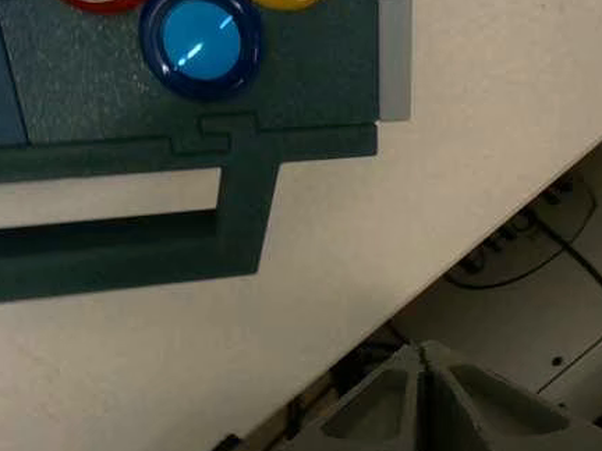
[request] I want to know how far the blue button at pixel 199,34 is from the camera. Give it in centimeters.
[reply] ~15.9 cm
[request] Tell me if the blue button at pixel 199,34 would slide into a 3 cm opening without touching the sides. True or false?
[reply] True
